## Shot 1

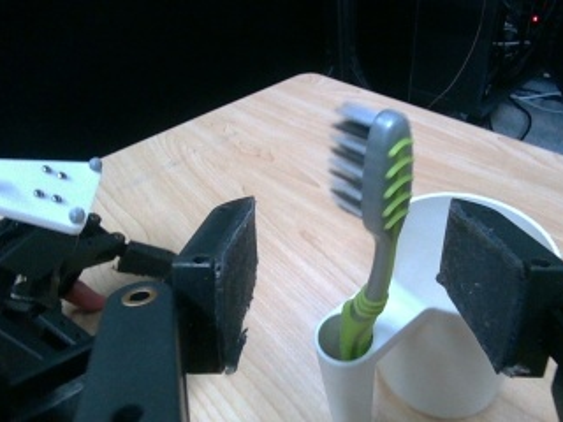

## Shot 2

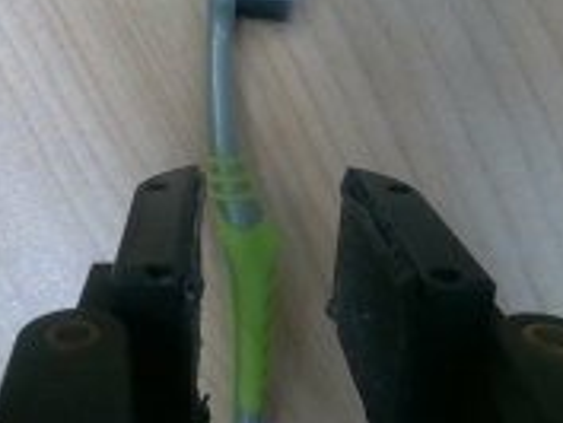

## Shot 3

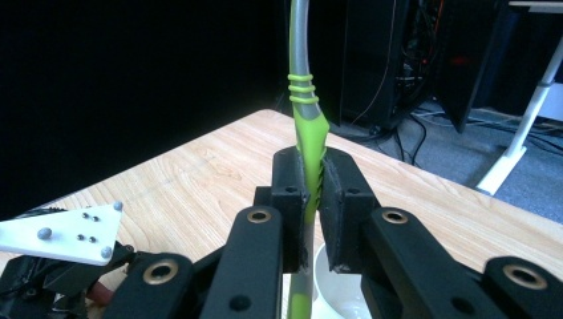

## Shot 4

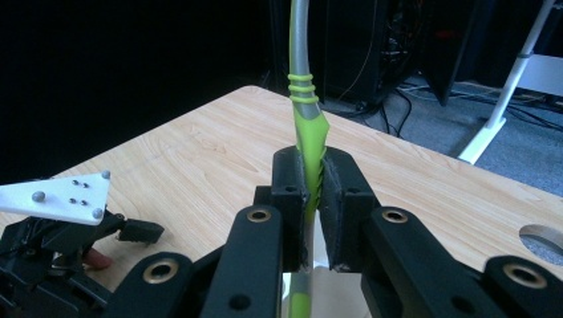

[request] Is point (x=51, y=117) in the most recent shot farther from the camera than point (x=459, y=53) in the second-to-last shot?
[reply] no
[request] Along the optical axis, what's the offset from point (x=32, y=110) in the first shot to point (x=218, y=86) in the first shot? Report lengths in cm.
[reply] 29.9
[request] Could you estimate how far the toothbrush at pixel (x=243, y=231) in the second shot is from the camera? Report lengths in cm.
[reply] 13.5
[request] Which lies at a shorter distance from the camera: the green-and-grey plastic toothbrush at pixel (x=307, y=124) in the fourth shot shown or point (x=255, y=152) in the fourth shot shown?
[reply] green-and-grey plastic toothbrush at pixel (x=307, y=124) in the fourth shot shown
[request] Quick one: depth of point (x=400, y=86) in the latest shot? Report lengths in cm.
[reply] 176.8
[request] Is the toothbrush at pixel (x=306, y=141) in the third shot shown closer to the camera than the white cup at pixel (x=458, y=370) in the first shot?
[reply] yes
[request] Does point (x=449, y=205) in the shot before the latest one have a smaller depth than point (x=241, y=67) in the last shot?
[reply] yes
